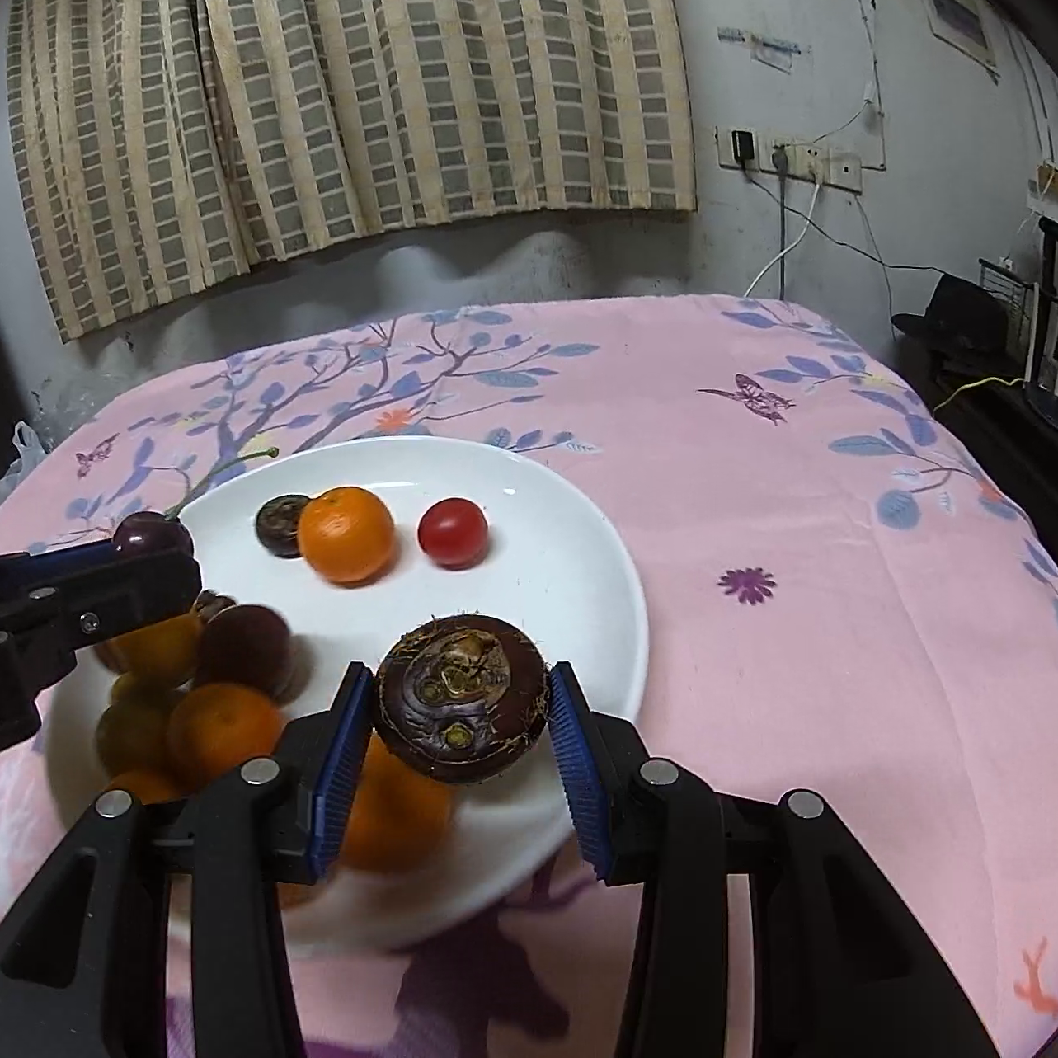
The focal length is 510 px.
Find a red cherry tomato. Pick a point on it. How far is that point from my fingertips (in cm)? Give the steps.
Where the fingertips would meet: at (466, 688), depth ≈ 12.9 cm
Red cherry tomato: at (451, 531), depth ≈ 22.0 cm
Ahead = object depth - fingertip depth = 22.0 - 12.9 = 9.1 cm
Right of the fingertips ≈ -0.6 cm
Down from the fingertips ≈ -4.4 cm
Straight-line distance = √(ahead² + right² + down²) = √(9.1² + (-0.6)² + (-4.4)²) = 10.1 cm
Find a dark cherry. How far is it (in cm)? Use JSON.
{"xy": [144, 531], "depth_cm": 12.7}
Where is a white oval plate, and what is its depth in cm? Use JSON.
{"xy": [557, 576], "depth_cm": 20.6}
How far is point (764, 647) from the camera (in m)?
0.169
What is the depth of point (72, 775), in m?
0.141
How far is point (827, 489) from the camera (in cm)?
22.3
